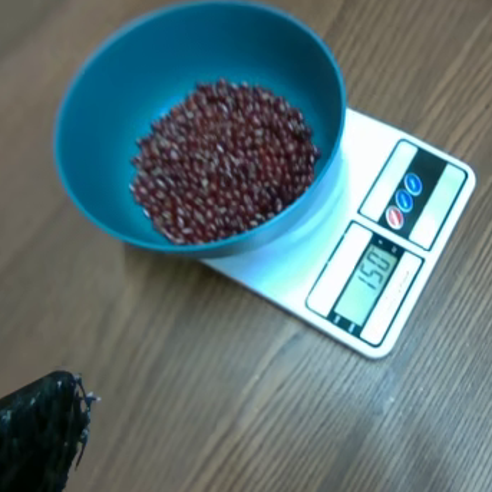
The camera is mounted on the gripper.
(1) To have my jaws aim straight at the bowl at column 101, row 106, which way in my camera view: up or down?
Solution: Up
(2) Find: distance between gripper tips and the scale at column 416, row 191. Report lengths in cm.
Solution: 24.8 cm
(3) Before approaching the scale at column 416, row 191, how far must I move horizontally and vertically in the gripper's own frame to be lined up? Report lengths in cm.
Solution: Right: 7.4 cm; down: 4.3 cm
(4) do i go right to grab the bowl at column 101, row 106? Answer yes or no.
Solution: No
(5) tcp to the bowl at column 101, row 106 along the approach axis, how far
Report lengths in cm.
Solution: 23.1 cm
